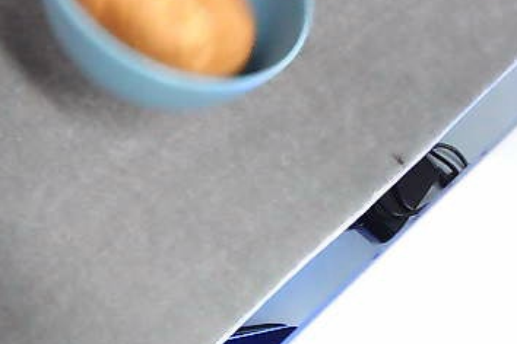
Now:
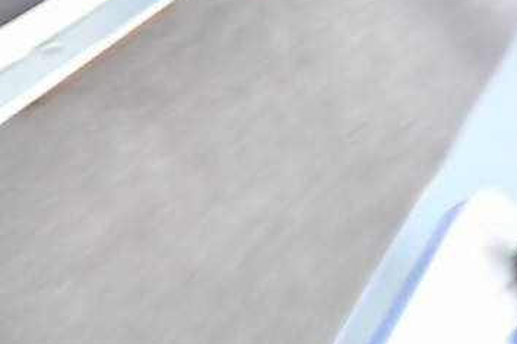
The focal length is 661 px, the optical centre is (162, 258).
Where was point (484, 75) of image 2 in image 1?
out of view
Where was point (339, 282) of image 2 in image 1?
[459, 77]
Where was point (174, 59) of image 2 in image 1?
out of view
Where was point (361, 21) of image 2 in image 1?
out of view
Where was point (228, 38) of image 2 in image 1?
out of view
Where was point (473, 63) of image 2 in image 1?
out of view
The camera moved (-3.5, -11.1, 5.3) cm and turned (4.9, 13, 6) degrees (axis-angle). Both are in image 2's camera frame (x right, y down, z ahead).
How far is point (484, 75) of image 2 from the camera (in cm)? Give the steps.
In image 1: out of view, so can't triangulate
Estimated depth ~ 58.3 cm
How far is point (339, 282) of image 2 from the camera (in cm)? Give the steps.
In image 1: (459, 77)
Lens distortion: small
With the camera's turn undone = (459, 77) rotated by (-4.9, -13, -6) degrees = (274, 127)
Parallax in y = 127 - 282 = -155 px
Pixels from centre = 127 - 258 = -131 px
Depth = (focal length * move down - pixels from centre * move ahead) / parallax = (661 * (-11.1) - (-131) * 5.3) / (-155) = (-7337.1 - (-694.3)) / (-155) = -6642.8 / (-155) = 42.9 cm
